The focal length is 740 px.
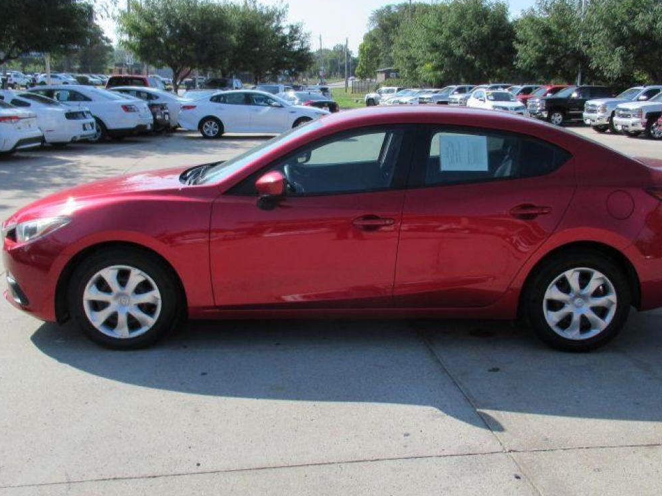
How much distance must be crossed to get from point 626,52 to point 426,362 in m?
31.9

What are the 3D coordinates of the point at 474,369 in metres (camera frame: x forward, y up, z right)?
(4.57, -0.75, 0.89)

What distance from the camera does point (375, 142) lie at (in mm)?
4855

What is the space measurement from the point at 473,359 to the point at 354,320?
3.52ft

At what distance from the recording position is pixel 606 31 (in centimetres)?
3245

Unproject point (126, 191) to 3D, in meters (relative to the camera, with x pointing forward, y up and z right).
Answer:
(4.94, 0.38, -1.34)

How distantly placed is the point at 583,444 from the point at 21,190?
10.2 meters

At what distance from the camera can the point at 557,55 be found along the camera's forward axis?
41.3 meters

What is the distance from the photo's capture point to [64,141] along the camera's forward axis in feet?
60.7

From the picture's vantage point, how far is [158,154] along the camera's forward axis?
17.7 metres

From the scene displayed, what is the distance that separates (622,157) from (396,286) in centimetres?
179

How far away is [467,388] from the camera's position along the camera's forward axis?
4.30 m

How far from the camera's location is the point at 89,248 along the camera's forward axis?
188 inches

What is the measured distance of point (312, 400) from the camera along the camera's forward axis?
164 inches

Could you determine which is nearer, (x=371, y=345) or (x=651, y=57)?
(x=371, y=345)

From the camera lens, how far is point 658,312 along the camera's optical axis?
5767 mm

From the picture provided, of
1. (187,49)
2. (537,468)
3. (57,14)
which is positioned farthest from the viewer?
(187,49)

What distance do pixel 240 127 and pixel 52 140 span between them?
6.73 metres

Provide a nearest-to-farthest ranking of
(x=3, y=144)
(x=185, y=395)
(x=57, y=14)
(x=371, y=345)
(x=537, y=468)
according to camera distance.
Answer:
1. (x=537, y=468)
2. (x=185, y=395)
3. (x=371, y=345)
4. (x=3, y=144)
5. (x=57, y=14)

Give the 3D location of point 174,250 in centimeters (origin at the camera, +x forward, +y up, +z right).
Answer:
(469, -2, -98)

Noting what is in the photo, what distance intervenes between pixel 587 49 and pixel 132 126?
2528cm

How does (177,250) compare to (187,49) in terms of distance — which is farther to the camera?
(187,49)

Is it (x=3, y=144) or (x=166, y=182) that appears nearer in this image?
(x=166, y=182)
